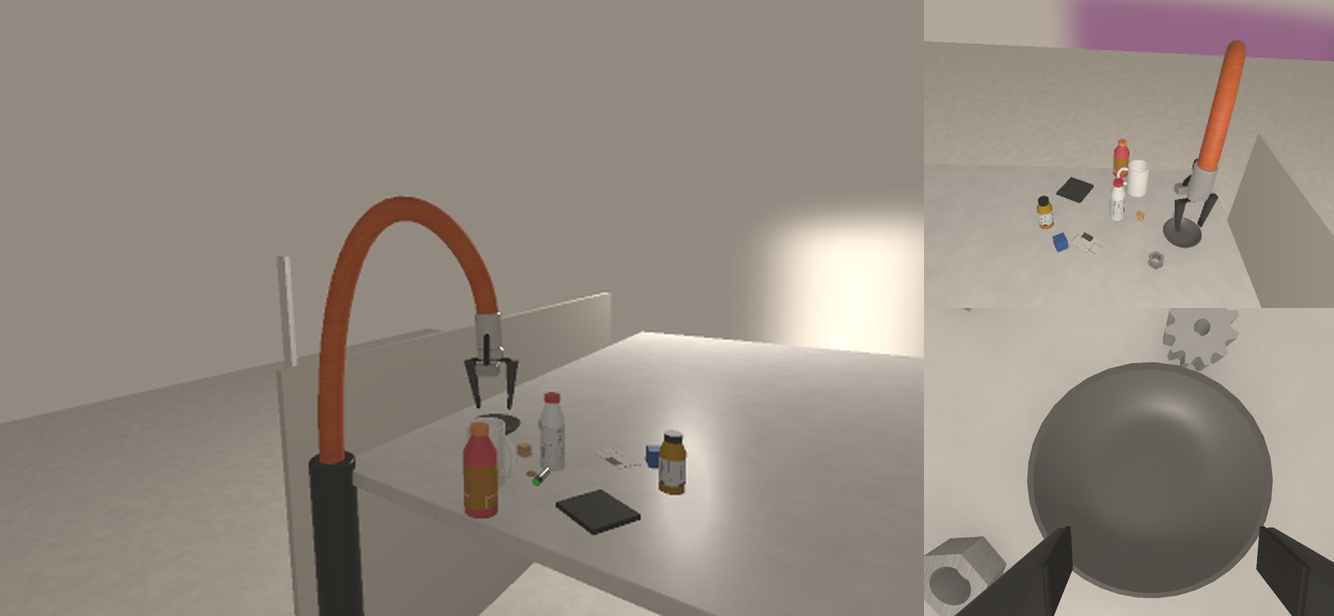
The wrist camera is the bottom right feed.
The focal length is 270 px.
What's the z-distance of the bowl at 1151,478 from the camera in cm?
~14.4 cm

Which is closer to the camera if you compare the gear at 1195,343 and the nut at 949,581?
the gear

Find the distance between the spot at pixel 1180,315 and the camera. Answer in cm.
~11.3 cm

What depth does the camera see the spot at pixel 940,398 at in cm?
~14.8 cm

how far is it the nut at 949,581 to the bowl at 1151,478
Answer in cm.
~13.8 cm

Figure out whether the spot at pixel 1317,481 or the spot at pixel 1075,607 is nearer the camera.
the spot at pixel 1317,481

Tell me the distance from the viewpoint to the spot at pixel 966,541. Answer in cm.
~15.9 cm

